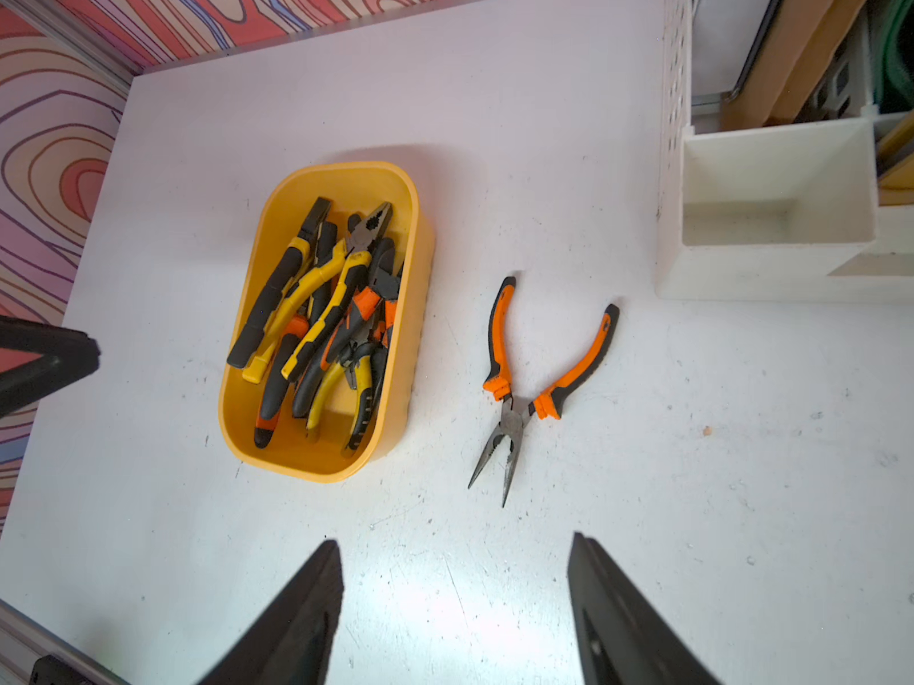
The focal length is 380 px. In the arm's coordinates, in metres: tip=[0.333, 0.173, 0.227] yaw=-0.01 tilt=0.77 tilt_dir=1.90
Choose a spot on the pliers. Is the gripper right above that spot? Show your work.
Pliers: at (516, 415)
Going straight down, the gripper lands at: (556, 484)
Offset right in the picture ≈ -0.026 m
Offset up in the picture ≈ 0.049 m
Picture right, in the arm's axes = (cos(yaw), sin(yaw)) = (cos(-0.01), sin(-0.01)) = (1.000, -0.010)
Picture up, in the arm's axes = (-sin(yaw), cos(yaw)) = (0.010, 1.000)
Move = offset right · picture right + offset up · picture up = -0.026 · (1.000, -0.010) + 0.049 · (0.010, 1.000) = (-0.026, 0.049) m
Target = tip + move = (0.333, 0.173) + (-0.026, 0.049) = (0.307, 0.222) m
Distance to move = √((-0.026)² + 0.049²) = 0.055 m
Lined up (within 0.02 m)? 0.055 ≥ 0.02, so no
